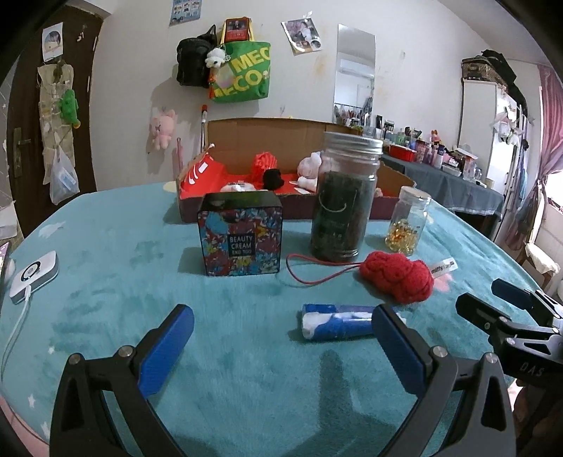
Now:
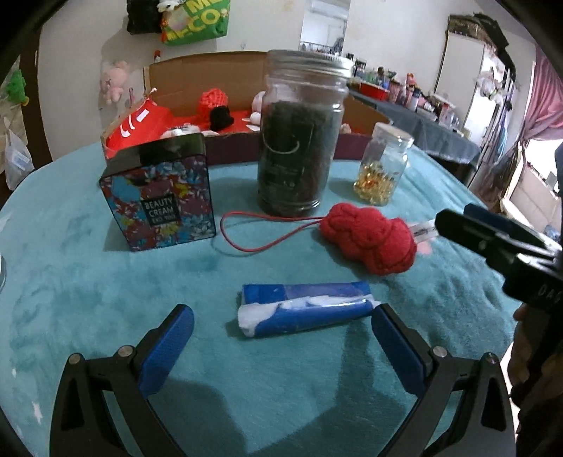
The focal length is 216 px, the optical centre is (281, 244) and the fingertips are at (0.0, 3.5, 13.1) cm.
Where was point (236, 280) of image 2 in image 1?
[297, 303]
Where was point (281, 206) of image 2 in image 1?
[330, 253]
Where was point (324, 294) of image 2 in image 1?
[364, 311]
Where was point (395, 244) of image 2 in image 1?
[416, 277]
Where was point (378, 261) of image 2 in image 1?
[404, 291]
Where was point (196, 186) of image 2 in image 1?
[272, 230]
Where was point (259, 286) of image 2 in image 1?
[316, 305]
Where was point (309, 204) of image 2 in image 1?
[350, 252]
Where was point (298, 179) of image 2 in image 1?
[344, 232]
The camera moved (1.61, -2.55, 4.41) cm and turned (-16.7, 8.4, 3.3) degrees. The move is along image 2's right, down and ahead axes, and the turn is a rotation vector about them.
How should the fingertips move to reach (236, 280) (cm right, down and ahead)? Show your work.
In image 1: (297, 303)
Lens distortion: small
Without the rotation = (297, 303) rotated by (16.7, -8.4, -3.3) degrees = (267, 238)
Shift in y = 238 - 280 = -42 px
Pixels from centre = 238 - 244 = -6 px
Depth = (focal length * move down - pixels from centre * move ahead) / shift = (216 * (-2.55) - (-6) * 4.41) / (-42) = (-550.8 - (-26.46)) / (-42) = -524.34 / (-42) = 12.5 cm
Right of the camera ≈ -2.7 cm
Down from the camera ≈ 2.2 cm
From the fingertips = (right, down, depth) - fingertips = (-2.7, 2.2, 12.5) - (0.0, 3.5, 13.1) = (-2.7, -1.3, -0.6) cm
Between the fingers? maybe
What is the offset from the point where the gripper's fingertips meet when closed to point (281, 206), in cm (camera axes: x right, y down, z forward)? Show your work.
In image 1: (330, 253)
Lens distortion: small
Without the rotation = (330, 253) rotated by (16.7, -8.4, -3.3) degrees = (297, 187)
Shift in y = 187 - 206 = -19 px
Pixels from centre = 187 - 244 = -57 px
Depth = (focal length * move down - pixels from centre * move ahead) / shift = (216 * (-2.55) - (-57) * 4.41) / (-19) = (-550.8 - (-251.37)) / (-19) = -299.43 / (-19) = 15.8 cm
Right of the camera = (x - centre x) * depth / focal length = (281 - 281) * 15.8 / 216 = 0.0 cm
Down from the camera = (y - centre y) * depth / focal length = (206 - 244) * 15.8 / 216 = -2.8 cm
From the fingertips = (right, down, depth) - fingertips = (0.0, -2.8, 15.8) - (0.0, 3.5, 13.1) = (0.0, -6.3, 2.7) cm
Between the fingers? no
